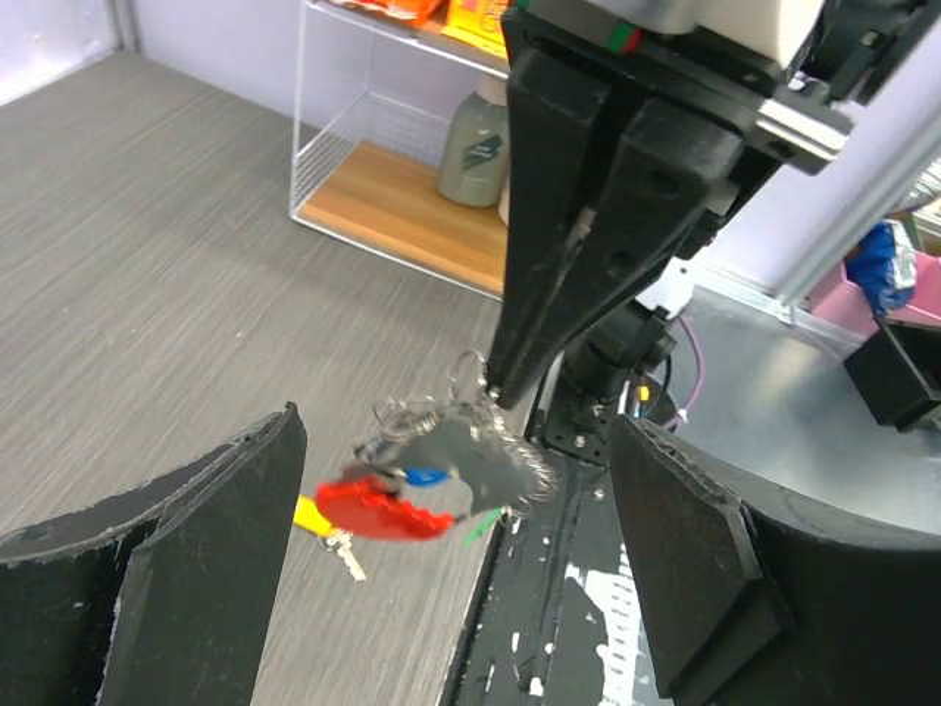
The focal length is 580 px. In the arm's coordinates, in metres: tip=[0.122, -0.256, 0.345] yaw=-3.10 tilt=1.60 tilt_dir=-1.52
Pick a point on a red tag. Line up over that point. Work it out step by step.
Red tag: at (360, 508)
Spot straight below the gripper: (353, 696)
Gap right in the image: about -0.019 m
Gap up in the image: about 0.017 m
Image right, in the arm's axes = (cos(yaw), sin(yaw)) = (cos(-3.10), sin(-3.10)) = (-0.999, -0.042)
Image up, in the arm's axes = (-sin(yaw), cos(yaw)) = (0.042, -0.999)
Move = gap right * image right + gap up * image up = -0.019 * (-0.999, -0.042) + 0.017 * (0.042, -0.999) = (0.020, -0.016) m
New position = tip + move = (0.122, -0.256) + (0.020, -0.016) = (0.142, -0.272) m
Length of the move = sqrt(0.020^2 + (-0.016)^2) = 0.026 m
Lined up to begin with (within 0.02 m)? 0.026 >= 0.02, so no
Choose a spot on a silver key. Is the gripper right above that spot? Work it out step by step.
Silver key: at (338, 543)
Spot straight below the gripper: (353, 696)
Gap right in the image: about -0.025 m
Gap up in the image: about 0.104 m
Image right, in the arm's axes = (cos(yaw), sin(yaw)) = (cos(-3.10), sin(-3.10)) = (-0.999, -0.042)
Image up, in the arm's axes = (-sin(yaw), cos(yaw)) = (0.042, -0.999)
Move = gap right * image right + gap up * image up = -0.025 * (-0.999, -0.042) + 0.104 * (0.042, -0.999) = (0.029, -0.103) m
New position = tip + move = (0.122, -0.256) + (0.029, -0.103) = (0.151, -0.359) m
Length of the move = sqrt(0.029^2 + (-0.103)^2) = 0.107 m
Lined up (within 0.02 m)? 0.107 >= 0.02, so no
